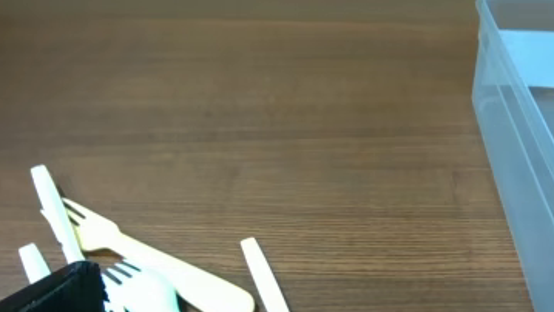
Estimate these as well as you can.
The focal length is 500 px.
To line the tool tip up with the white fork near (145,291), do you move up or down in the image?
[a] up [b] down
b
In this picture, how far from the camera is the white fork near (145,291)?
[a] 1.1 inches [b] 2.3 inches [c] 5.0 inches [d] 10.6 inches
d
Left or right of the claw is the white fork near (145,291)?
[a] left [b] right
a
